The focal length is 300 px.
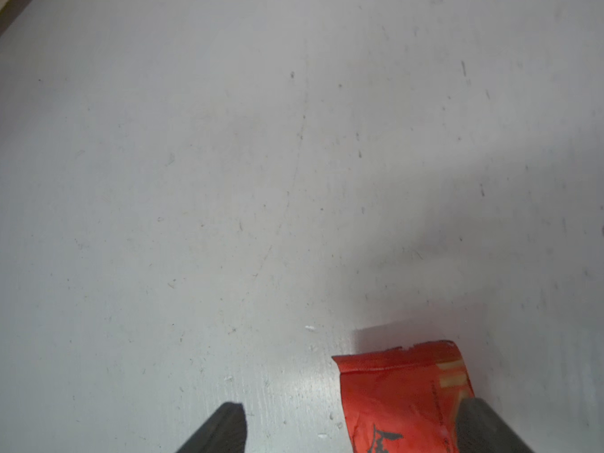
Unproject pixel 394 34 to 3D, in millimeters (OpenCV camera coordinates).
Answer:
(44, -84, 140)

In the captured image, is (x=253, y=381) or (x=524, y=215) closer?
(x=524, y=215)

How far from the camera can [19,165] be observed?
28.1 centimetres

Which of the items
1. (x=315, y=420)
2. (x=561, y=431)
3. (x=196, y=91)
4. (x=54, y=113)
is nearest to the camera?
(x=561, y=431)

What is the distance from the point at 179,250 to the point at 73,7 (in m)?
0.201

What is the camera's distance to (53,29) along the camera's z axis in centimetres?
26.1

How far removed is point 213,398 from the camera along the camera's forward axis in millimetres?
181

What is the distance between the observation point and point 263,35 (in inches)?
6.84

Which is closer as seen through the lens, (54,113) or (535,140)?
(535,140)

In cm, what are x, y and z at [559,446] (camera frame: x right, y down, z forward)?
(10.0, 8.0, 10.5)

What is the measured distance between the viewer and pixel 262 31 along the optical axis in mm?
174

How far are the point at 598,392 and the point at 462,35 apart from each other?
0.473 feet

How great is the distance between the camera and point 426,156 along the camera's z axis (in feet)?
0.432

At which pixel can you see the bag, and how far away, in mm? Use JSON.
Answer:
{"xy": [401, 415], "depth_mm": 110}

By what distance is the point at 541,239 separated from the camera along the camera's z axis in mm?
111

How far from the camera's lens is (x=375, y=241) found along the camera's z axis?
14.0 centimetres

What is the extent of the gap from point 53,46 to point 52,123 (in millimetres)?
56

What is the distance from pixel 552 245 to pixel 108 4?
1.006 ft
